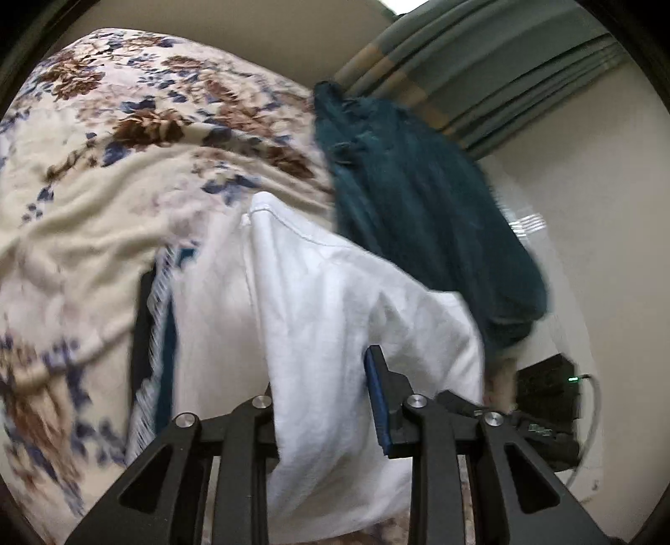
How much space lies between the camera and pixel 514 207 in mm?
1054

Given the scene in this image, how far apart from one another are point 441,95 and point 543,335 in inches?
50.12

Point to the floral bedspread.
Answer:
[104, 176]

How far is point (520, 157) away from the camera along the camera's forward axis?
103.7 centimetres

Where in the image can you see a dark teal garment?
(418, 201)

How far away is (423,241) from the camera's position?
1.551 feet

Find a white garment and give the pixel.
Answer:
(335, 310)

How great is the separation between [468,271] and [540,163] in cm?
115.2

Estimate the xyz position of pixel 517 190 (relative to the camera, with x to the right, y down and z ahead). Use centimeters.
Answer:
(95.4, -50.3, 104.7)

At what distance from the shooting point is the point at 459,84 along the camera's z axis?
2.955 feet

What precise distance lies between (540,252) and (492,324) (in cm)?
83.1

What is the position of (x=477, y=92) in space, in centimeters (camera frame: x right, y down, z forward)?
(74.1, -101.8, 91.5)

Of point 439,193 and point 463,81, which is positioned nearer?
point 439,193

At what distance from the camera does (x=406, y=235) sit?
0.481 metres

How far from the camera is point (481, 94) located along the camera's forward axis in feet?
2.999

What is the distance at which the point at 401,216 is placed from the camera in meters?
0.483

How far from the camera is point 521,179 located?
1034 mm

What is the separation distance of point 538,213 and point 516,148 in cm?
44.7
